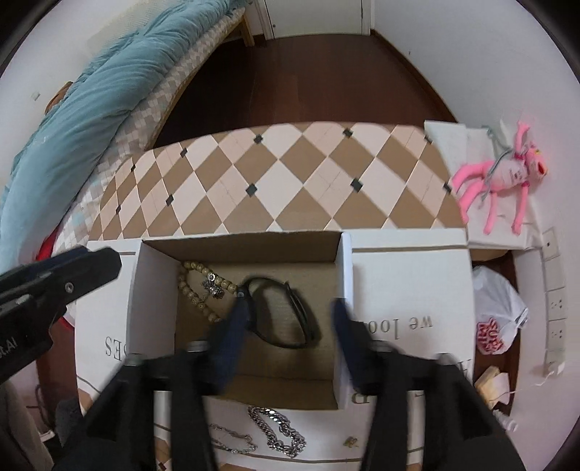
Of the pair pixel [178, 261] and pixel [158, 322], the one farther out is pixel [178, 261].
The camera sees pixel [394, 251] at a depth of 20.7 cm.
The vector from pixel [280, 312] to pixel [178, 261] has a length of 12.6 cm.
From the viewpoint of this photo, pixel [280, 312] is 20.4 cm away.
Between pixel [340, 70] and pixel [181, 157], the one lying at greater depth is pixel [340, 70].
